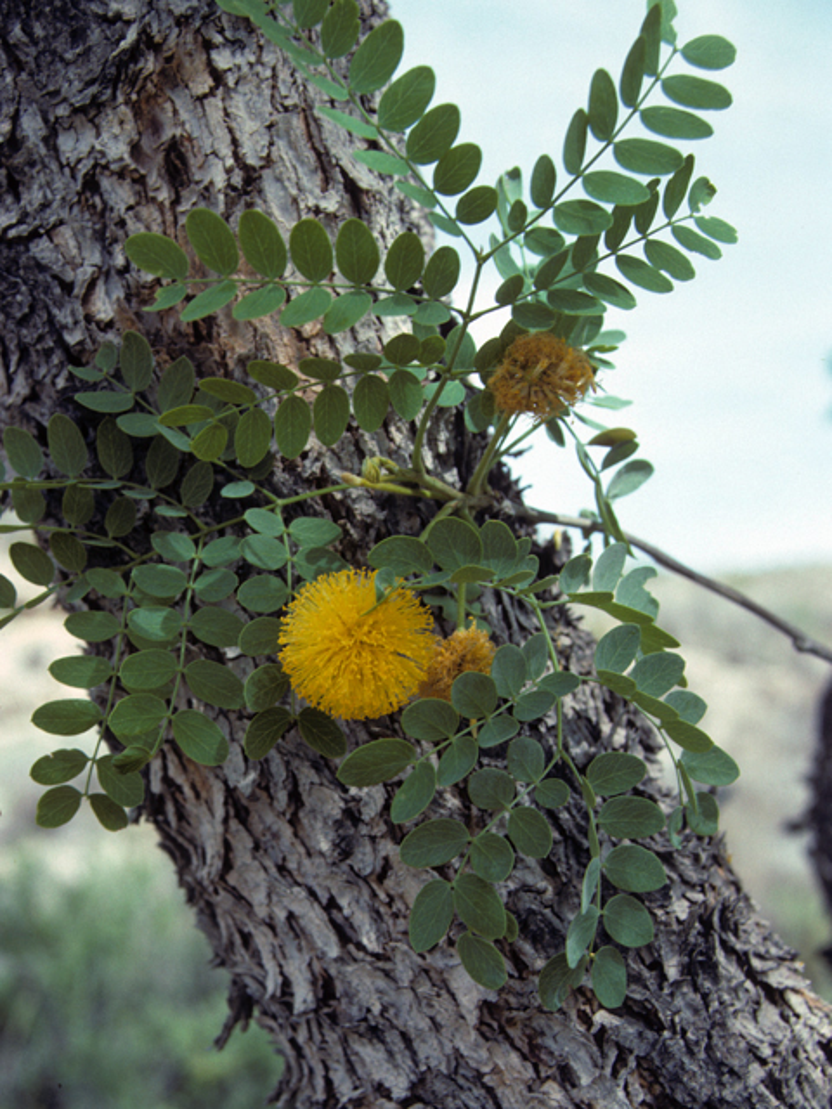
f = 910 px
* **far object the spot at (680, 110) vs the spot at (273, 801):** The spot at (273, 801)
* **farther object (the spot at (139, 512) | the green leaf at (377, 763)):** The spot at (139, 512)
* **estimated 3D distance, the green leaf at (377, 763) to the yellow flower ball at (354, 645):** 2.2 cm
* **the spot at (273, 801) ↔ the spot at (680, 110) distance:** 16.0 cm
